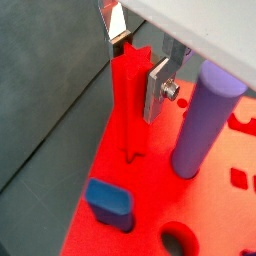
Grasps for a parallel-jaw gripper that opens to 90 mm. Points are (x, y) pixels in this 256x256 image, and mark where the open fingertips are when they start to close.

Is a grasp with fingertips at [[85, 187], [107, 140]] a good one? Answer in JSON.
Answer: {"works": false, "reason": "finger_hits_object"}

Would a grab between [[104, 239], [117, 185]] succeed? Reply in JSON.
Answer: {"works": true}

